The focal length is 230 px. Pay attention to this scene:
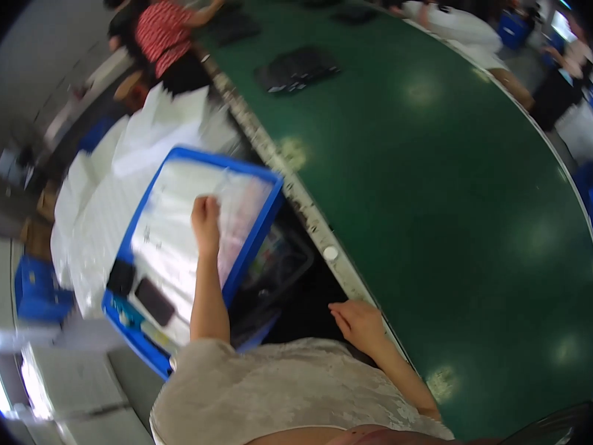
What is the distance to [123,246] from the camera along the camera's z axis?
0.55m

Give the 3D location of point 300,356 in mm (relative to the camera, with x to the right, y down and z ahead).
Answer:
(7, 210, 315)

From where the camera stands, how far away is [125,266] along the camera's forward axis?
0.54 m

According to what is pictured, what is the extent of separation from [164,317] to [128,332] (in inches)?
5.69

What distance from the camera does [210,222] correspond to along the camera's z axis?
16.81 inches

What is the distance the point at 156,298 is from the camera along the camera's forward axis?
0.52 meters

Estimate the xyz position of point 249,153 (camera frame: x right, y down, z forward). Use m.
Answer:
(-0.168, -0.246, 0.776)

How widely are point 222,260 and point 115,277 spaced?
1.394ft

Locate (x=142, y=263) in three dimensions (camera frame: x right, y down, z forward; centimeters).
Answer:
(-44.8, 11.7, 54.6)

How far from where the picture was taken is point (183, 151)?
0.61 meters

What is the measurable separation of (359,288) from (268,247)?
355mm

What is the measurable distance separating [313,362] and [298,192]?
1.168 ft

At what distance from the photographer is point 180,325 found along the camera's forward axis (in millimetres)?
497

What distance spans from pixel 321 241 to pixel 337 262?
5.6 centimetres

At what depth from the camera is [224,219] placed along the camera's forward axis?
452 mm

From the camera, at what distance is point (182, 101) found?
29.71 inches

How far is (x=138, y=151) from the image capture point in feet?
2.12
